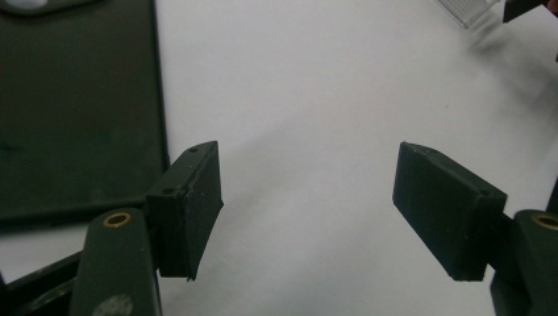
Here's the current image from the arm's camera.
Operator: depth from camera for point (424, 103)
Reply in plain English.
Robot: The distance from the camera to point (424, 103) is 23.5 centimeters.
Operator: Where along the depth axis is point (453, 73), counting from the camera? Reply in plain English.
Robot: From the lens, point (453, 73) is about 27.0 centimeters away.
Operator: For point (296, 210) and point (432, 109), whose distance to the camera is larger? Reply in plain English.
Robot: Of point (296, 210) and point (432, 109), the one sitting further away is point (432, 109).
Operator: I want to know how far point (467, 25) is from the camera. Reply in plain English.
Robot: The z-distance from the camera to point (467, 25) is 31.8 centimeters.
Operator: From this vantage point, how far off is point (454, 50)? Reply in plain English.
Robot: The camera is separated from point (454, 50) by 28.7 centimeters.
